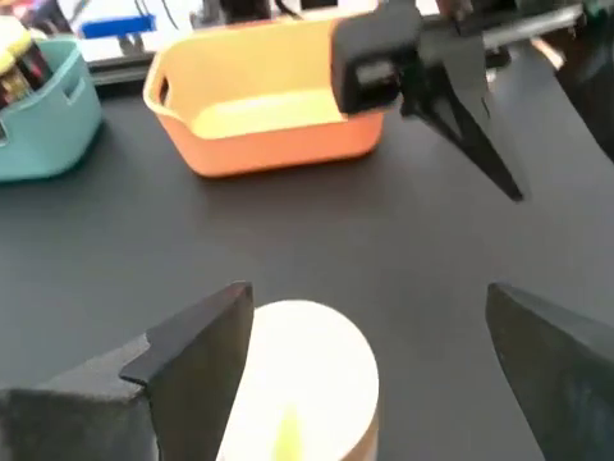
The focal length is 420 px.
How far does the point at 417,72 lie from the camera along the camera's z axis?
19.6 centimetres

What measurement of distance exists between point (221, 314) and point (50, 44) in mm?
459

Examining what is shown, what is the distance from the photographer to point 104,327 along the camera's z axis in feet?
0.968

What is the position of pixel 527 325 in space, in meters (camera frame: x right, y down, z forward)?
(0.046, 0.020, 0.084)

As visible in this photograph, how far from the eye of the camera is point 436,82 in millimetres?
193

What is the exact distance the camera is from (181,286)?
1.021 feet

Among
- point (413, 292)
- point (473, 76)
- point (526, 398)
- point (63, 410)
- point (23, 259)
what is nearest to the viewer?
point (63, 410)

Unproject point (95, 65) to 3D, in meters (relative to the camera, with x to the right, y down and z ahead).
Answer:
(-0.267, -0.208, 0.538)

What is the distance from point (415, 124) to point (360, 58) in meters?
0.247

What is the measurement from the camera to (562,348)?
7.3cm

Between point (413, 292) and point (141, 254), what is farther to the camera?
point (141, 254)

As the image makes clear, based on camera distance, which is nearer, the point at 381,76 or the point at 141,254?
the point at 381,76

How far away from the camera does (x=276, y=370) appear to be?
141 millimetres

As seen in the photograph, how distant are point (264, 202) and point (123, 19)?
8.610 ft

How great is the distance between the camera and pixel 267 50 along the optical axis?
1.408 feet

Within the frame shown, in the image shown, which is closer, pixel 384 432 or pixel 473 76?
pixel 473 76

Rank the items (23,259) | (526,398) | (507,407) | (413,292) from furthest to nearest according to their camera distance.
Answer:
(23,259) > (413,292) > (507,407) > (526,398)

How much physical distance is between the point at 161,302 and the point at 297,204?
132 mm

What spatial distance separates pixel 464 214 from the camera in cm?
32.5

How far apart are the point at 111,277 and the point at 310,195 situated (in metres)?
0.170

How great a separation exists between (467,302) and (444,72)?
0.512 ft

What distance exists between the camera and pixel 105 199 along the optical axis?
38.8 cm

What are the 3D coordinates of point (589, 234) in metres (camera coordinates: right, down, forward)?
(0.212, 0.003, 0.297)
